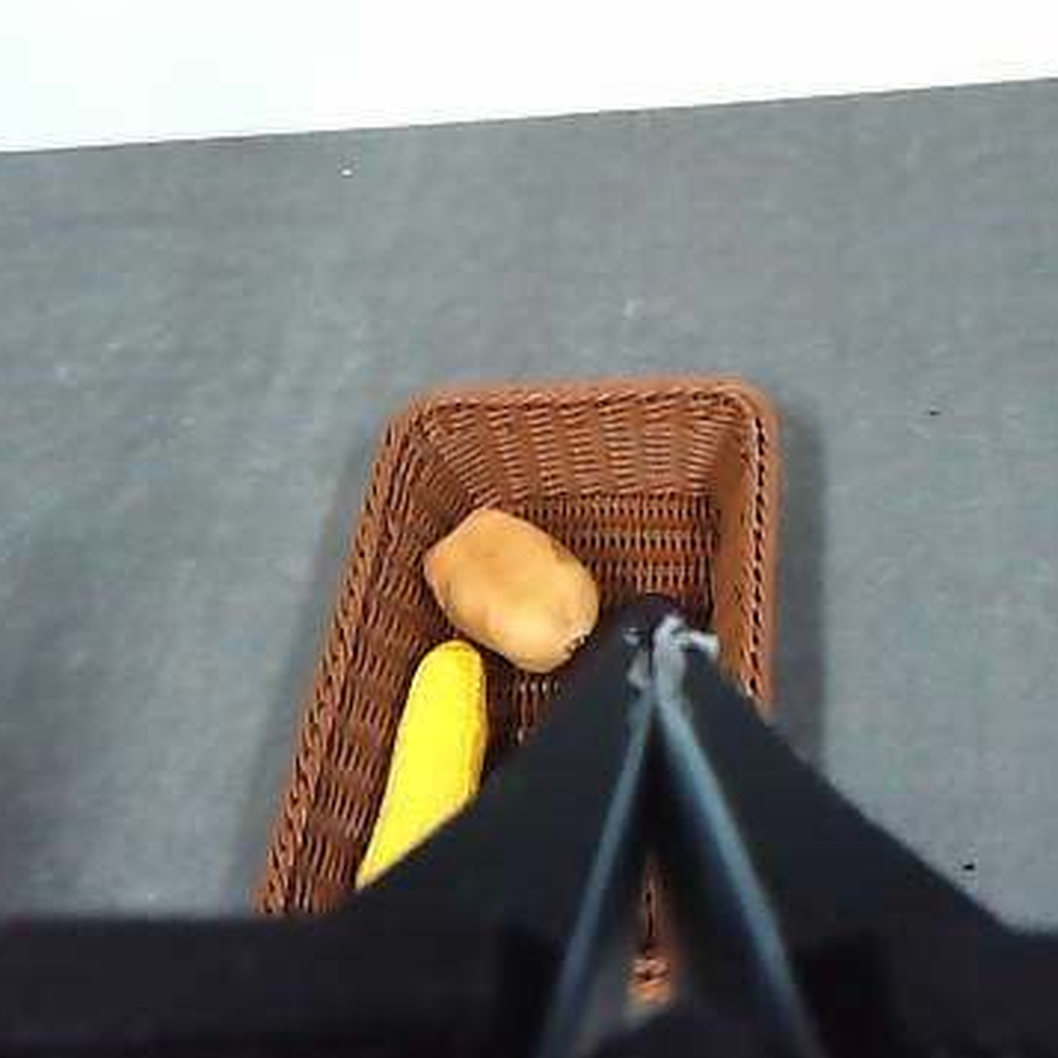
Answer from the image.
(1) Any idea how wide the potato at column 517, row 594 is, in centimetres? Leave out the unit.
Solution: 7.8
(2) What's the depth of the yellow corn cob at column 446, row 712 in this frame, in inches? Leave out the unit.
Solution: 22.1
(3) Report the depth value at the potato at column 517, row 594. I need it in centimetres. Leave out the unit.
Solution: 57.3
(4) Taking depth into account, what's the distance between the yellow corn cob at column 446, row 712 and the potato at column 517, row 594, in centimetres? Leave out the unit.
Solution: 5.7
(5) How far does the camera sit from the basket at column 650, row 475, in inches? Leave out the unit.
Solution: 26.4
